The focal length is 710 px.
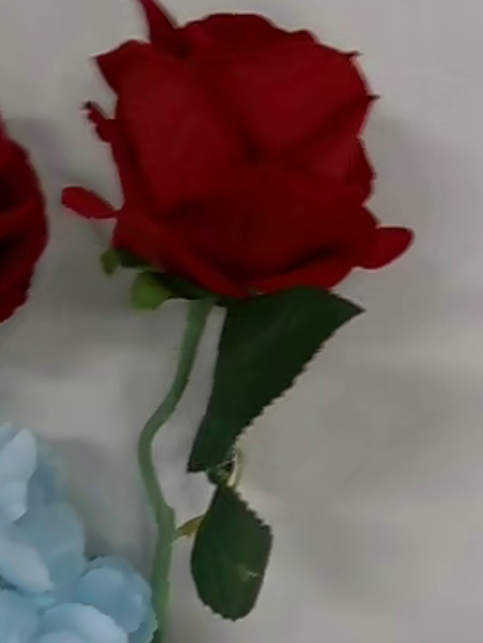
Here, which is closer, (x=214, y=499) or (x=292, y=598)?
(x=214, y=499)

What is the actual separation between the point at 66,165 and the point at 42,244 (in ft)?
0.12

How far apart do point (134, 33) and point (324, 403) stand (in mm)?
126

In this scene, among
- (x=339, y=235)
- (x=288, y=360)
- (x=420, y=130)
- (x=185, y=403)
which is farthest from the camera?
(x=185, y=403)

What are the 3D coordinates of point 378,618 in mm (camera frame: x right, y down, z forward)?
(47, 102, 233)

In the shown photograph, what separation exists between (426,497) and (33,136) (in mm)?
170

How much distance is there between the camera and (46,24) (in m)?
0.23

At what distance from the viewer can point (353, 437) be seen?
226mm

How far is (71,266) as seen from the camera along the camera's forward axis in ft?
0.78

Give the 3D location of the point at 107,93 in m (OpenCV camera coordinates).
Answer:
(-0.041, -0.069, 0.227)

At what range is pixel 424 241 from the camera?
21.4 centimetres

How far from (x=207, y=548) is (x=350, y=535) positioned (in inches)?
2.62

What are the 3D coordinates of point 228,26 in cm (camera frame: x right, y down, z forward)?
(-0.3, -6.9, 17.6)

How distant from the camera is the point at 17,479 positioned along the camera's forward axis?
21.0 centimetres

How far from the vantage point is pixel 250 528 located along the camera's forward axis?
7.08 inches

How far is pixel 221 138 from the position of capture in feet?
0.53

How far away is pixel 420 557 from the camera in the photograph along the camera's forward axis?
22.8 cm

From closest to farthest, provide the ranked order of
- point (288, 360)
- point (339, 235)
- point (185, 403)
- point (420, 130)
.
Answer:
point (288, 360) → point (339, 235) → point (420, 130) → point (185, 403)

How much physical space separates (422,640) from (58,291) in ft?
0.56

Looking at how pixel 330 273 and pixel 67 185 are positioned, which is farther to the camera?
pixel 67 185

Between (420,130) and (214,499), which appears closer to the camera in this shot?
(214,499)

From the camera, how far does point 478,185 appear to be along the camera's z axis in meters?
0.21

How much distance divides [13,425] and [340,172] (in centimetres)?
14.9
